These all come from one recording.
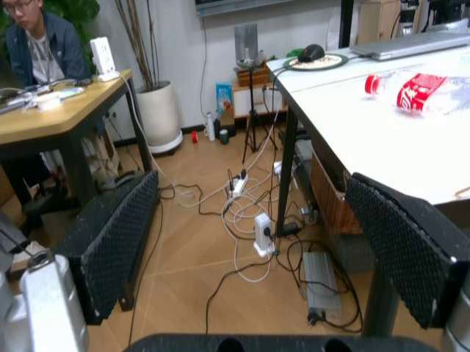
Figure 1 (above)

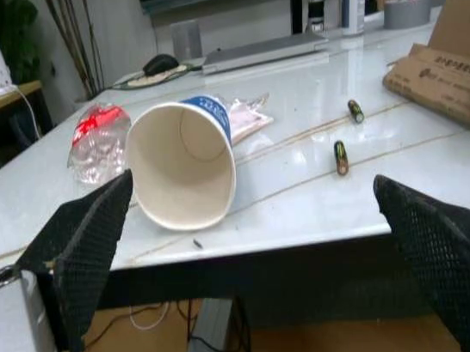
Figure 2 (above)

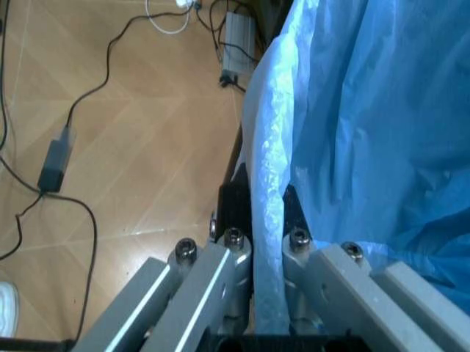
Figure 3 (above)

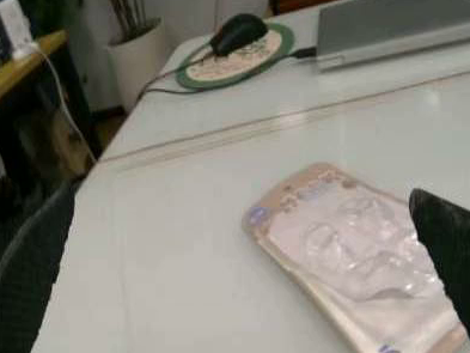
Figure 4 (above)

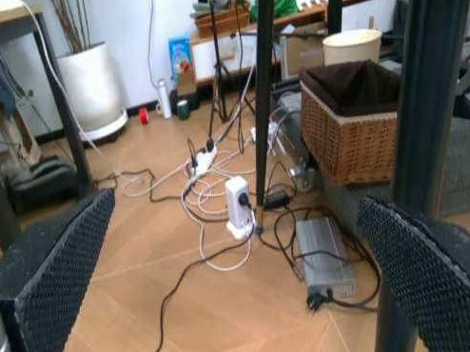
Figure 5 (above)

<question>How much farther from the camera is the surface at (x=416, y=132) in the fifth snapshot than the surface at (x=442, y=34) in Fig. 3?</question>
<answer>0.6 feet.</answer>
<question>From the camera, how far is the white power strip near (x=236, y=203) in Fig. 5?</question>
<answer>Approx. 3.8 feet.</answer>
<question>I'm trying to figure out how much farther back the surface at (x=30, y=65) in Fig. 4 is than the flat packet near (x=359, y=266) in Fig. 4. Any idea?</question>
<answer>Approx. 3.5 feet.</answer>
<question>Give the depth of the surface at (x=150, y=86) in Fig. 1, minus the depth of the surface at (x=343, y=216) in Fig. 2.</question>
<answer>6.8 feet.</answer>
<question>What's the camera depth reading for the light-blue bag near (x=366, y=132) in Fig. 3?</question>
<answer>Approx. 0.6 feet.</answer>
